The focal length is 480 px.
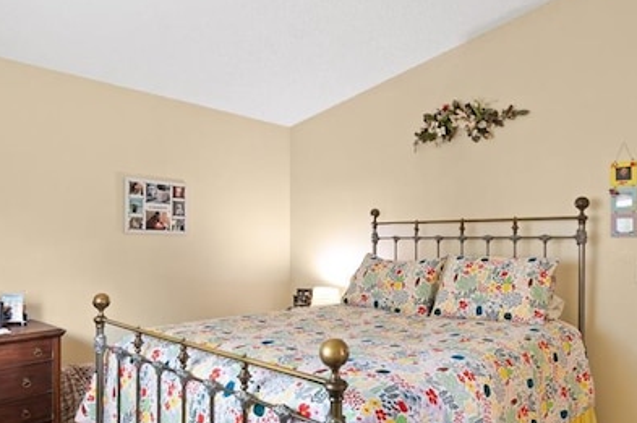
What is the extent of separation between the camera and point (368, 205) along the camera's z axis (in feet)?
13.1

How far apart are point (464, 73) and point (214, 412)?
112 inches

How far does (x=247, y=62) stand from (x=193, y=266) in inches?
64.6

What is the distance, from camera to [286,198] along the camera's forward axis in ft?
15.2

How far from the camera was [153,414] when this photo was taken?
1885 millimetres

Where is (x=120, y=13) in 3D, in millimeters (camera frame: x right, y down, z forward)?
(-1066, -1058, 2690)

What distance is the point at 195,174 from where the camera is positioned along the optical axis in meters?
3.94

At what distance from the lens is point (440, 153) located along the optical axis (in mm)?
3532

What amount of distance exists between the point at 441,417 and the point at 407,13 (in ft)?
8.02

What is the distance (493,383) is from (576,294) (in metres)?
1.44

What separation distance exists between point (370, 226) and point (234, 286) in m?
1.30

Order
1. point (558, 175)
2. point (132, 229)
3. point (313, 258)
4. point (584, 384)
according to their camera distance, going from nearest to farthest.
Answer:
point (584, 384), point (558, 175), point (132, 229), point (313, 258)

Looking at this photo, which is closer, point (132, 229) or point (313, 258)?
point (132, 229)

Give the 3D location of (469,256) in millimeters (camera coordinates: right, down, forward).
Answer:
(1033, 318, 3214)

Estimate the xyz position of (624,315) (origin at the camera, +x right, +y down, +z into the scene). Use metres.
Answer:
(1.76, 0.60, 2.65)

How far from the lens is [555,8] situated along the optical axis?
3025mm

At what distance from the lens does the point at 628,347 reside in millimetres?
2623

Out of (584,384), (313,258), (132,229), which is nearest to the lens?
(584,384)

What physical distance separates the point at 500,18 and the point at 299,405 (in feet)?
9.36

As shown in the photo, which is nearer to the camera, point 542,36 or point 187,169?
point 542,36

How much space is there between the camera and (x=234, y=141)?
4.24 metres

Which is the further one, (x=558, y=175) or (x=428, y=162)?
(x=428, y=162)

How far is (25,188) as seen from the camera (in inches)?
120
